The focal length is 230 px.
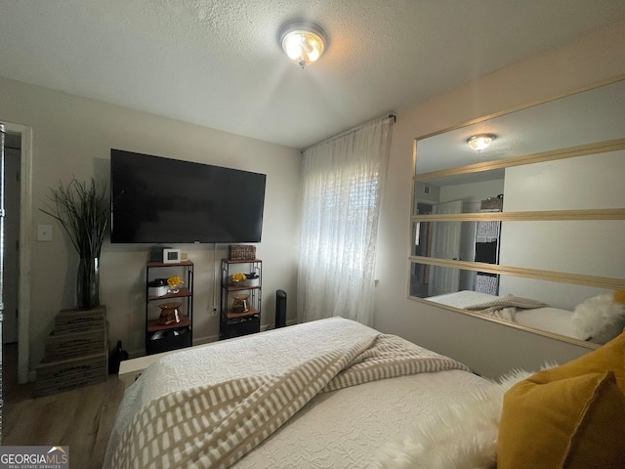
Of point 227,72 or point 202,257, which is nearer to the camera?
point 227,72

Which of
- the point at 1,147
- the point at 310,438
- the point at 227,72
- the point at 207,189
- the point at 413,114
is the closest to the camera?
the point at 310,438

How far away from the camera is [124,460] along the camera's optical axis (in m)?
0.76

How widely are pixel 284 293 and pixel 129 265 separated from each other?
64.6 inches

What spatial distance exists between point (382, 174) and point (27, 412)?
127 inches

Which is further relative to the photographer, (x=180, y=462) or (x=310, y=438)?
(x=310, y=438)

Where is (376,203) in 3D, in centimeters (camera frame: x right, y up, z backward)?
(62, 30, -226)

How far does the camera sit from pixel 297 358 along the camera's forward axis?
3.91 feet

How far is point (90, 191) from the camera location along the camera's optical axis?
212cm

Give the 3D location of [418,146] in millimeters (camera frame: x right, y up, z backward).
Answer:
(917, 765, -2029)

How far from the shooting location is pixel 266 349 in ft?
4.22

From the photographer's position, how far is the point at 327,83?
1782 mm

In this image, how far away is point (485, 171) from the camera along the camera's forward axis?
163 centimetres

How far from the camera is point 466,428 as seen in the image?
0.68 m

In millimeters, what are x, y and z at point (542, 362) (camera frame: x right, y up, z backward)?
(1337, -747, -1363)

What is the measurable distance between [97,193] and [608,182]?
3.62m

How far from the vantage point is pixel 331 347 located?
1.30 m

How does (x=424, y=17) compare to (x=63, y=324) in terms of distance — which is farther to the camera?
(x=63, y=324)

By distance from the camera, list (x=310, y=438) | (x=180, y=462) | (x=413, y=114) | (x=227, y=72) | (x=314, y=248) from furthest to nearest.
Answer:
(x=314, y=248) > (x=413, y=114) > (x=227, y=72) > (x=310, y=438) > (x=180, y=462)

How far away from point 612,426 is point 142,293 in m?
3.00

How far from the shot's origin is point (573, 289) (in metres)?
1.28

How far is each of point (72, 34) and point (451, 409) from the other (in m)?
2.64

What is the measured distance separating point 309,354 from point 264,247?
199cm
